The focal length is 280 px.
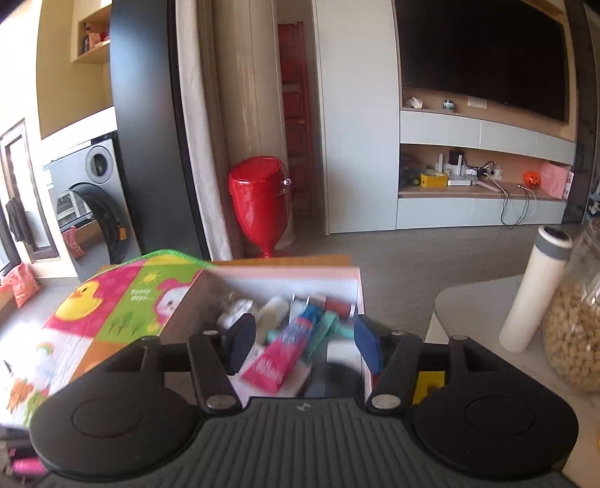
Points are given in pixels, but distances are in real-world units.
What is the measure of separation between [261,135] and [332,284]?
1219mm

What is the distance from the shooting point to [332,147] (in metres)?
1.504

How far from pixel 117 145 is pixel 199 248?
0.652 meters

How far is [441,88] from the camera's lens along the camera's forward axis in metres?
1.381

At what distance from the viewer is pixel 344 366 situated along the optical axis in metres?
0.218

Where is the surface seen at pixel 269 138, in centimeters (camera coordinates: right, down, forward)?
(-17.7, -59.1, 135.4)

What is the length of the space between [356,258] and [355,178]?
46.9 cm

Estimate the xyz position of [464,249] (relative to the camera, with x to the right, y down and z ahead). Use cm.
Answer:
(100.0, -2.3, 153.9)

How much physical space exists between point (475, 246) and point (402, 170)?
2.264ft

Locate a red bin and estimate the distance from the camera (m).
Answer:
[262, 203], 1.143 m

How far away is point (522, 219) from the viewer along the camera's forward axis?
1.677 metres

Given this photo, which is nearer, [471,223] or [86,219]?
[86,219]

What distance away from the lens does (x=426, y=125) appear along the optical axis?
56.41 inches

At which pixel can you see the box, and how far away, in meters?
(353, 272), 0.318 meters

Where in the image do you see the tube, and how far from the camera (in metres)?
[285, 352], 0.240 metres

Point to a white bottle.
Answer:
(536,292)

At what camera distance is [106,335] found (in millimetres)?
309

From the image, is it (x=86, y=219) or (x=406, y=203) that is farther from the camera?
(x=406, y=203)

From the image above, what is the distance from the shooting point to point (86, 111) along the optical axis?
1317 mm

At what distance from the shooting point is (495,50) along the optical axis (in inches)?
46.85

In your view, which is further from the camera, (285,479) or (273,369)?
(273,369)
